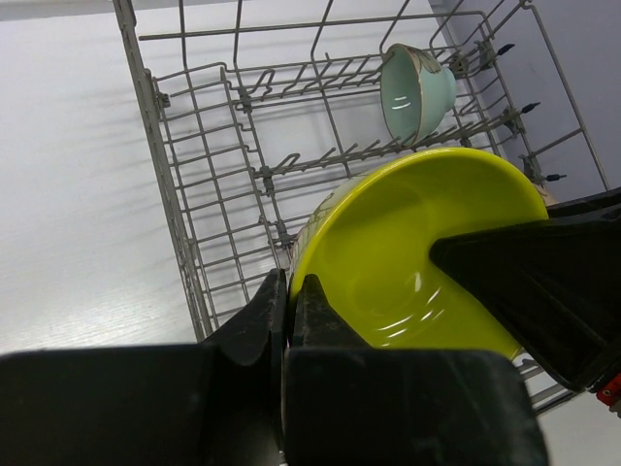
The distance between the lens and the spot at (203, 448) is thirty-eight millimetres.
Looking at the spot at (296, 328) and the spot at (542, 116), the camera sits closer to the spot at (296, 328).
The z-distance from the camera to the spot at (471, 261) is one hundred seventy millimetres.
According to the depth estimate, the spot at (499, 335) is one hundred sixty-seven millimetres from the camera.
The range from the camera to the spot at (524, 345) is one hundred fifty-three millimetres.
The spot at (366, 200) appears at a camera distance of one hundred sixty-four millimetres.
